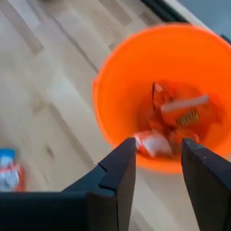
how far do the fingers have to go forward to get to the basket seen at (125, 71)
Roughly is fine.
0.15 m or so.
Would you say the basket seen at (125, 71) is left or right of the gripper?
My answer: left.
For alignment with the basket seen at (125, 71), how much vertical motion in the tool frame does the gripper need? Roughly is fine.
0.02 m up.
